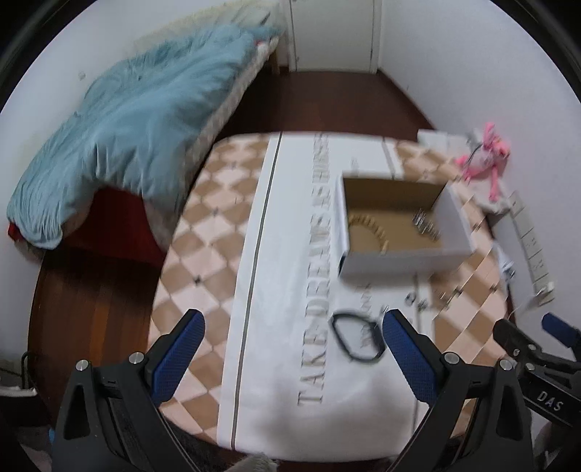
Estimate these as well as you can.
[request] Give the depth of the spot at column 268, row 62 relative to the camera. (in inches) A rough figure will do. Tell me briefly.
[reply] Roughly 66 inches.
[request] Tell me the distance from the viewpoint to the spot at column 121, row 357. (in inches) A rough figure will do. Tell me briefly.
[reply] 26 inches, roughly.
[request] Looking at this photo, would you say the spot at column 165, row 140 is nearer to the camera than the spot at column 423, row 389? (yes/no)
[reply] No.
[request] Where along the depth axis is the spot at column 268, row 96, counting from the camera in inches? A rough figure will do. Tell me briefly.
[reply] Its depth is about 58 inches.
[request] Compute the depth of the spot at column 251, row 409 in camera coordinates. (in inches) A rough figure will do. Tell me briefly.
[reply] Around 8 inches.
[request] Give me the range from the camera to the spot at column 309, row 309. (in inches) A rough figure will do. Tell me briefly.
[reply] 11 inches from the camera.
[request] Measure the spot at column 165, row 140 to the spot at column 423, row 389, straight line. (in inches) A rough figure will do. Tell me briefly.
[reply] About 19 inches.
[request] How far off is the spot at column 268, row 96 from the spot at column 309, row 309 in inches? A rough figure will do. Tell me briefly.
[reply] Close to 70 inches.
